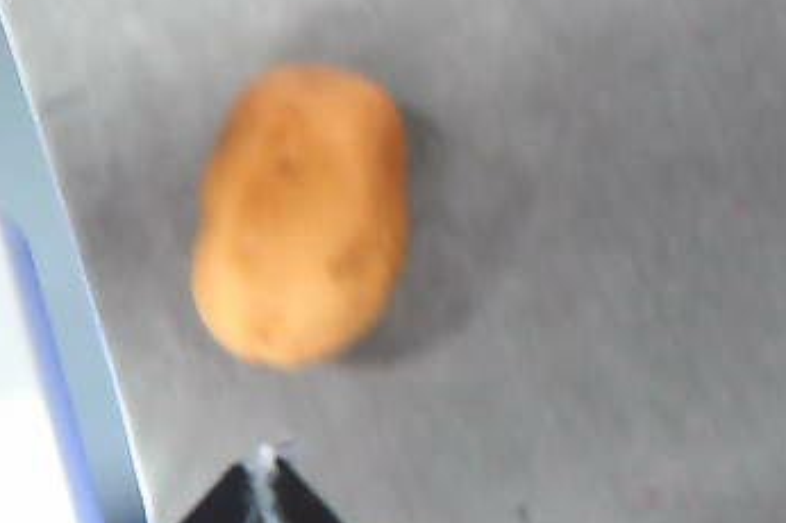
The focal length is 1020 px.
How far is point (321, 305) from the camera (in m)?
0.283
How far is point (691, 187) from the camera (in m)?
0.307
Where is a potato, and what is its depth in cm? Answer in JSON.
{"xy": [303, 221], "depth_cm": 28.3}
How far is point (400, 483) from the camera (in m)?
0.315
